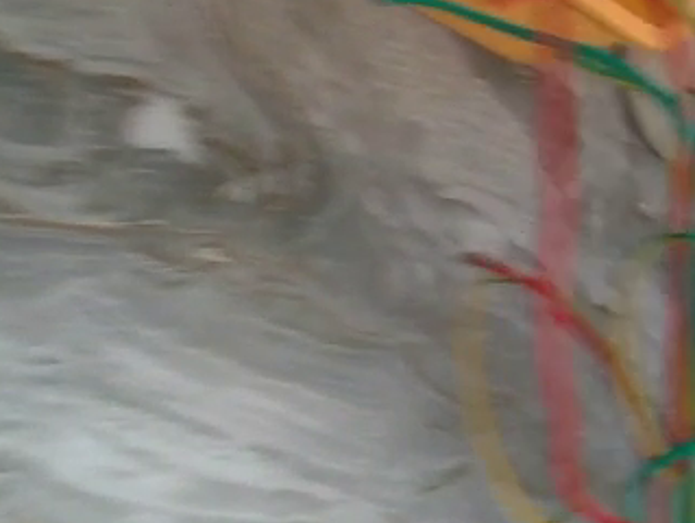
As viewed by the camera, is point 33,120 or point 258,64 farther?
point 258,64

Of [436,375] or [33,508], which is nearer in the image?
[33,508]

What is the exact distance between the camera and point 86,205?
0.231m

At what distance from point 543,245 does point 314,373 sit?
0.427 feet

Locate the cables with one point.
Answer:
(691, 412)

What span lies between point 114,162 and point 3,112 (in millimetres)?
29

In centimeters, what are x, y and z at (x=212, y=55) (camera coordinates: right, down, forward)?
(-3.9, -6.1, 26.3)

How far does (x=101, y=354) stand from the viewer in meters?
0.227

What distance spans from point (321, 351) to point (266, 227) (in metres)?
0.042

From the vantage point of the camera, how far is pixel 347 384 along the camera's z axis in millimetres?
274

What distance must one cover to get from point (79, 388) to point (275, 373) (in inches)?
2.30

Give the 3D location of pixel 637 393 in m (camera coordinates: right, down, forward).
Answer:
(0.133, 0.060, 0.377)

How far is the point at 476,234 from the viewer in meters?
0.325

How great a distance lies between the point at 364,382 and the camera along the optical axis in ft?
0.916

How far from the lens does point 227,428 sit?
0.245 m

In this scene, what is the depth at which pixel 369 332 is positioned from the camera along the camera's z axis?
28.3cm

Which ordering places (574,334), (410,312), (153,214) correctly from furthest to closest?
(574,334) > (410,312) > (153,214)

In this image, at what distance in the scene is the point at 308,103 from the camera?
0.283 meters
